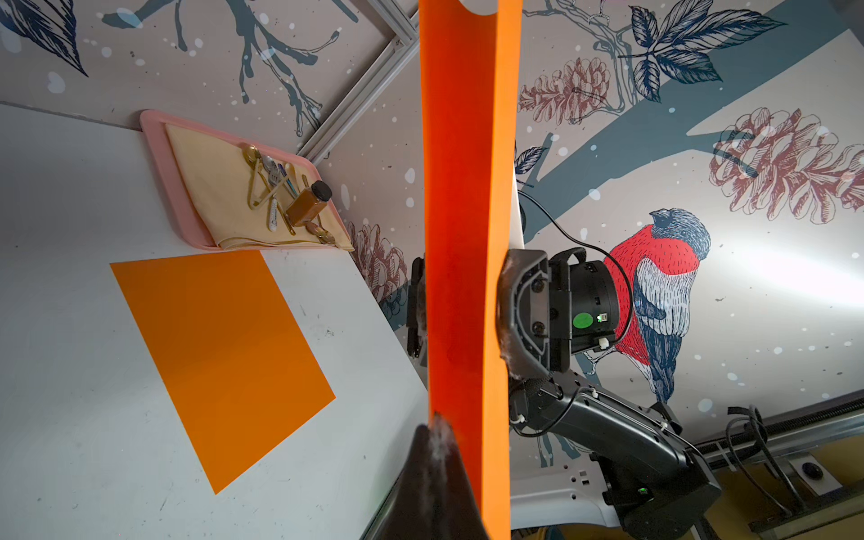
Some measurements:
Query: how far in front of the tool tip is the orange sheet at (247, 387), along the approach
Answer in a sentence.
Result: Ignoring sideways offset, the orange sheet at (247, 387) is ahead of the fingertips along the approach axis by 0.249 m.
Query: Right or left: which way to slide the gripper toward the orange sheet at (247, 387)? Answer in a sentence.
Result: Relative to the end effector, the orange sheet at (247, 387) falls on the left.
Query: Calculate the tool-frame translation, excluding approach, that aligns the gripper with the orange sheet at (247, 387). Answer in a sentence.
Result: To line the gripper up with the orange sheet at (247, 387) in its own frame, it should move 0.260 m to the left and 0.254 m down.
